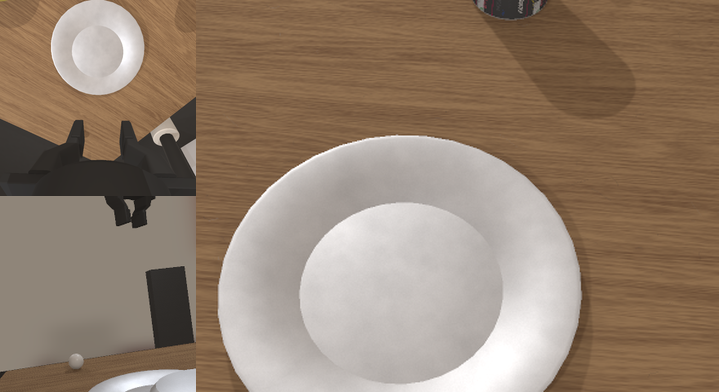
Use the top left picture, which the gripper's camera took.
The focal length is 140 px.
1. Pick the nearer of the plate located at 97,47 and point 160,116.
The plate located at 97,47.
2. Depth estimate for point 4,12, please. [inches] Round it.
13 in.
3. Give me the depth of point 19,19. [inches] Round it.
13 in.
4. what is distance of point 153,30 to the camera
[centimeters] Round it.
34 cm.
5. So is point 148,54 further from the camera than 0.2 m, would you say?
Yes.
